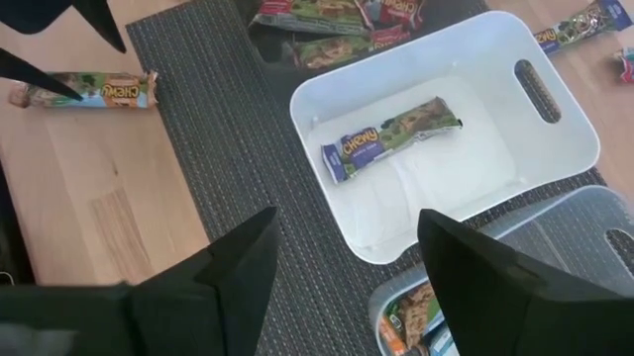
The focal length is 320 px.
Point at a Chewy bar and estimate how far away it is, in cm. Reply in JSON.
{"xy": [362, 147], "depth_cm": 28.4}
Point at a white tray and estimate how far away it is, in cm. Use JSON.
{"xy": [463, 171], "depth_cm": 30.0}
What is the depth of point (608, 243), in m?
0.29
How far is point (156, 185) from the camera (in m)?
0.30
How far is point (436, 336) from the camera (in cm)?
25.4
